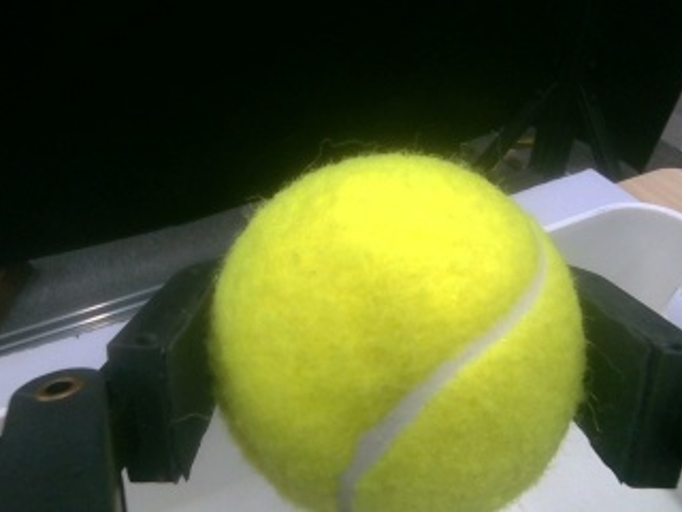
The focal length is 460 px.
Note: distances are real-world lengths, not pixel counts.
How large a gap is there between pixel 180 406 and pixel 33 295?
1.379 meters

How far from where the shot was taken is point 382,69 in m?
1.071

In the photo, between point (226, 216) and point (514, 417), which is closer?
point (514, 417)

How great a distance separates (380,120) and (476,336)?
45.96 inches

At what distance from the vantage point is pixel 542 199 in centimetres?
33.0

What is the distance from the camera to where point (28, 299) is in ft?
3.914

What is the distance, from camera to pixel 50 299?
1190 millimetres

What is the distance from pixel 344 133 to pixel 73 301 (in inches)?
32.04

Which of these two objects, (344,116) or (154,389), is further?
(344,116)

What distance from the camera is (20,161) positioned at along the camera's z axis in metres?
0.951

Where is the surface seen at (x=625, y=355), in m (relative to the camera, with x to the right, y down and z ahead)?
(0.046, 0.016, 0.074)

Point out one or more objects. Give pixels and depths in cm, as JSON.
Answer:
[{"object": "ball", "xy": [397, 329], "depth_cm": 6.5}]

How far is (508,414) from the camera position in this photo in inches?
2.65

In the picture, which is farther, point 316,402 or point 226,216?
point 226,216

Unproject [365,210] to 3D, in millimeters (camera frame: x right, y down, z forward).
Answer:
(4, -7, 71)

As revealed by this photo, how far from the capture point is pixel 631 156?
1.296m

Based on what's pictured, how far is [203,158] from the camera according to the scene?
108.0cm

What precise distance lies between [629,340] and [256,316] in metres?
0.059
